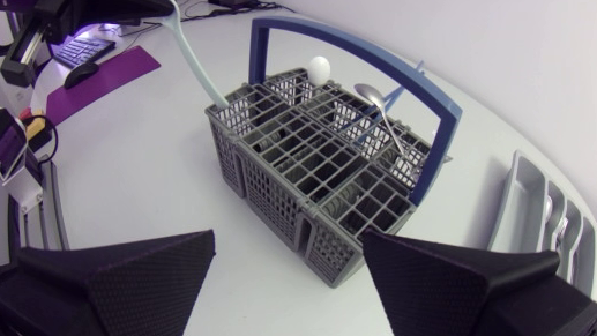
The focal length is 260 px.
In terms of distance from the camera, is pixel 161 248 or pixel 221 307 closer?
pixel 161 248

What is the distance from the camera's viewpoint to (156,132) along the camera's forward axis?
40.8 centimetres

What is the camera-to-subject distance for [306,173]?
22.0 centimetres

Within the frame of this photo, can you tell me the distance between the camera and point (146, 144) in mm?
388

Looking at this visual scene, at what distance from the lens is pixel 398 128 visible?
0.862ft

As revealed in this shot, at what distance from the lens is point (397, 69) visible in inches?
6.20

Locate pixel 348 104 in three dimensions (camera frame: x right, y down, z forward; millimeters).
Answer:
(56, -72, 288)

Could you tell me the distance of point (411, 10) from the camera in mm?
583

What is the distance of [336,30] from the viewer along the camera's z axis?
0.183 m

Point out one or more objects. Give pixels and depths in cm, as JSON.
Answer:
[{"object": "metal spoon", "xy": [379, 105], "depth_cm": 25.3}, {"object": "white round-ended utensil", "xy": [318, 68], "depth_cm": 29.2}]

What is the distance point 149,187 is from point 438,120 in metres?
0.540

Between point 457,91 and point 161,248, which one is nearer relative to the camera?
point 161,248

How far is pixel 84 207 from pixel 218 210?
22.3 centimetres

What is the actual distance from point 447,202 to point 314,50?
0.502 m

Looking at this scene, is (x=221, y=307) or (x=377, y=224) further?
(x=221, y=307)

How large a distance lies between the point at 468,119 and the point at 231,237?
0.547 m

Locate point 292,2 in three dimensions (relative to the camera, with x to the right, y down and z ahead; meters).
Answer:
(-0.019, -0.638, 0.871)

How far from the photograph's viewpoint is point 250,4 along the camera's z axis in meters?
0.893
